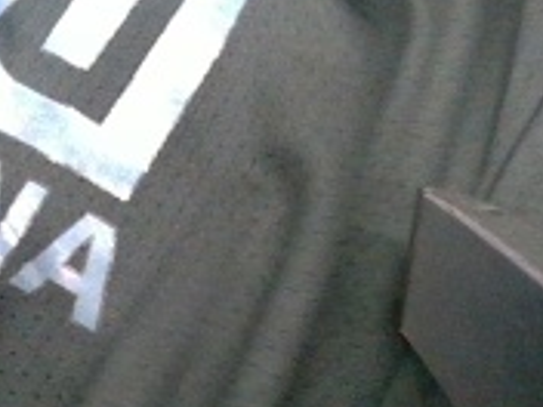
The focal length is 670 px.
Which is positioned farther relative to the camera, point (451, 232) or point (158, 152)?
point (158, 152)

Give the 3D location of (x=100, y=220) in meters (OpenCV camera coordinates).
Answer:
(-0.034, 0.003, 0.131)

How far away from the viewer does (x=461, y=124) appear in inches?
5.67

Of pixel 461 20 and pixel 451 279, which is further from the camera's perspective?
pixel 461 20

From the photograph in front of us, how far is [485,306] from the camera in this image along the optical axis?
0.09m

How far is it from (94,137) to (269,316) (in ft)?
0.17

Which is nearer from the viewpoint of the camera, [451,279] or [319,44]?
[451,279]

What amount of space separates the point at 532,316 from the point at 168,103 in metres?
0.08

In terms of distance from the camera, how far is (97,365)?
0.13 meters

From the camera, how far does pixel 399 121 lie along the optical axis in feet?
0.48

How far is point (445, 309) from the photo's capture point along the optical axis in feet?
0.32

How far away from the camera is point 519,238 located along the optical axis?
0.09 metres

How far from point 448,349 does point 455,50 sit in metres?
0.08

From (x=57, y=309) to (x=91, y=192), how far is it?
2.8 centimetres

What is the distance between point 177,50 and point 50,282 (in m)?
0.06

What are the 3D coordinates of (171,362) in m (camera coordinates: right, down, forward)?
(-0.020, 0.031, 0.132)

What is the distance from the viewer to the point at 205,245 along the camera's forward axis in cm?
13.6

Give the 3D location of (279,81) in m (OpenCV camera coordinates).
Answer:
(0.001, -0.026, 0.143)

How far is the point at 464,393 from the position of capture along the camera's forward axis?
0.09 m

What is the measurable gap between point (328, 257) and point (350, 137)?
2.8cm

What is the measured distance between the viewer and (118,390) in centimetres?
12.9
